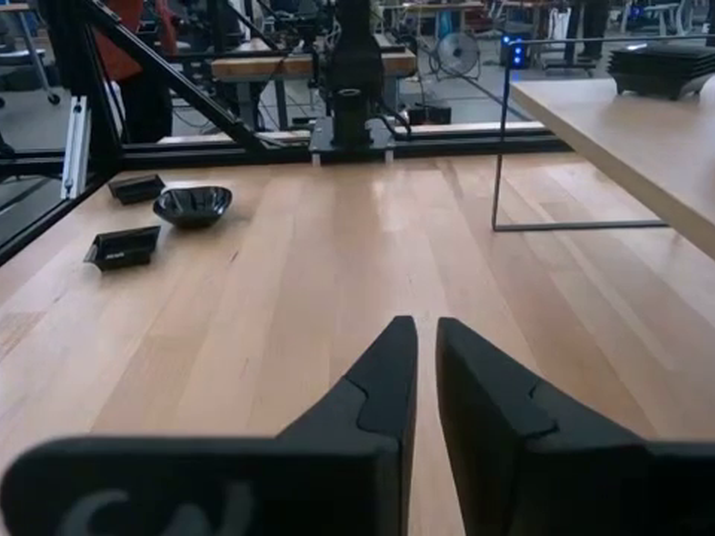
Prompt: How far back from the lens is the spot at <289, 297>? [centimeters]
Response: 42.9

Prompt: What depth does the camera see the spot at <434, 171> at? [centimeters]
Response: 68.7

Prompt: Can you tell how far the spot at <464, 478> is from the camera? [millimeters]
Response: 86

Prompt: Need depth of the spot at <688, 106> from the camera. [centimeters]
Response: 43.3

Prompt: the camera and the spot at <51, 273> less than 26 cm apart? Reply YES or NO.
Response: NO

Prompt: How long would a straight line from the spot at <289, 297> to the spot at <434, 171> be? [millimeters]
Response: 349

